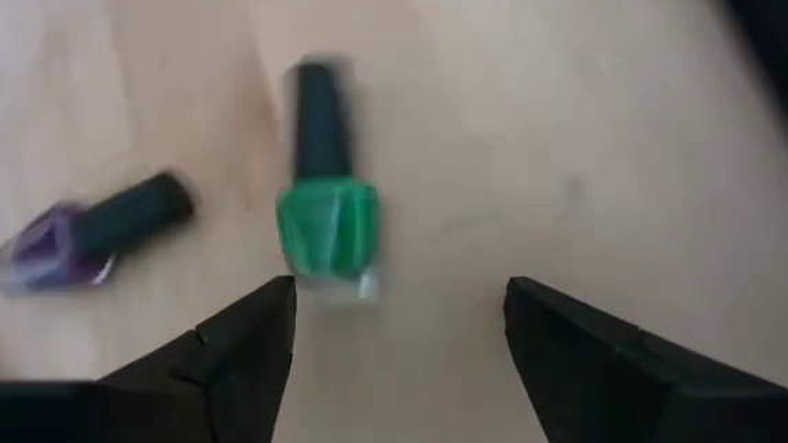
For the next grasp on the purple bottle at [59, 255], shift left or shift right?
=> left
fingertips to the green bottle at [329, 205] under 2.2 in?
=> yes
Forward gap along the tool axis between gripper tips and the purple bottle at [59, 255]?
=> 8 mm
